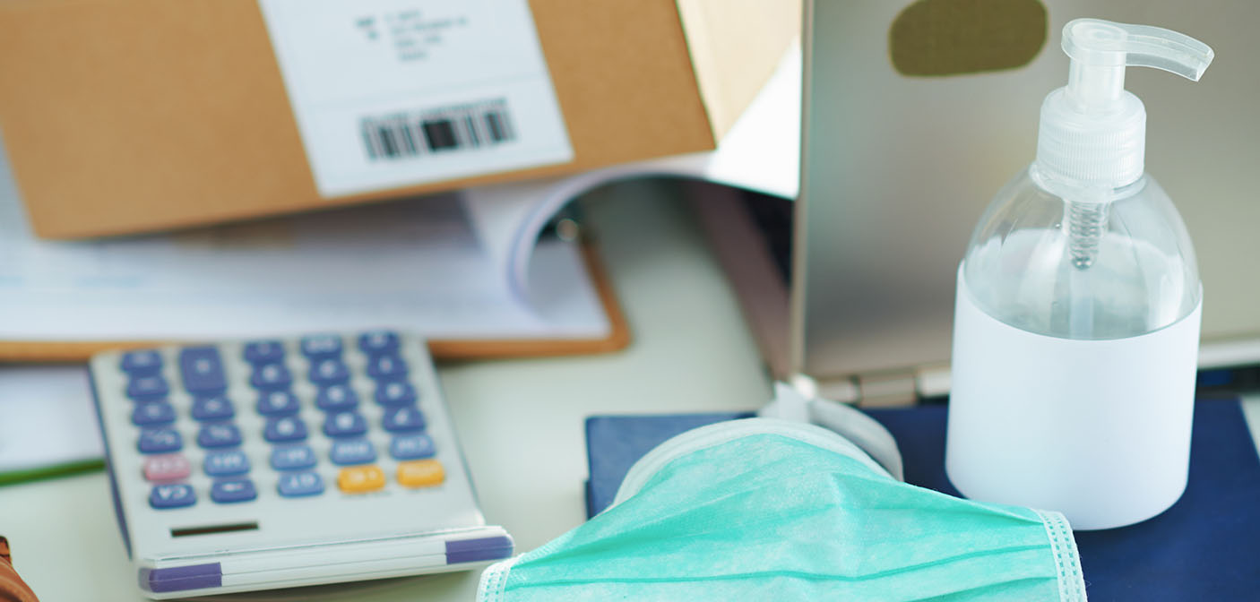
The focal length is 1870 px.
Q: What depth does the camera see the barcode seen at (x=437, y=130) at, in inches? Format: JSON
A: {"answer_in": 26.6}
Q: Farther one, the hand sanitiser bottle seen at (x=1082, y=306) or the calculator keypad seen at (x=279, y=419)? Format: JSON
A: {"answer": "calculator keypad"}
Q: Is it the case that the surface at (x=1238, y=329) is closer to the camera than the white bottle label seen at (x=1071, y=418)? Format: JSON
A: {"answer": false}
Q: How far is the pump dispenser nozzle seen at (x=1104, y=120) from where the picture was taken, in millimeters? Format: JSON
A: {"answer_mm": 518}
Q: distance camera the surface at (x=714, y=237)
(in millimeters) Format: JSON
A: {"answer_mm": 787}
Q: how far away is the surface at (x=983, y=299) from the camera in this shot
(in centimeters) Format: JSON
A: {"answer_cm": 55.8}
